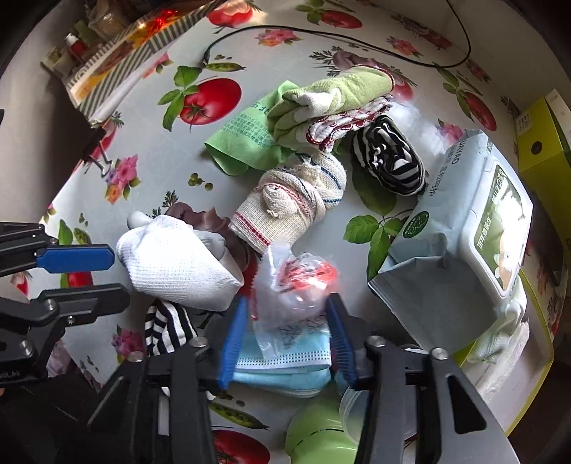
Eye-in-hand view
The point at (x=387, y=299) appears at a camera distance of 13 cm.
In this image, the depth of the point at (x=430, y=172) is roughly 16 cm.
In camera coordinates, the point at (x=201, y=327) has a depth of 16 cm.
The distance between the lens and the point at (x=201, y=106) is 18 cm.
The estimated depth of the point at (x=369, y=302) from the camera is 15 cm.
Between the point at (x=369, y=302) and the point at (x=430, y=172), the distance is 13 cm.
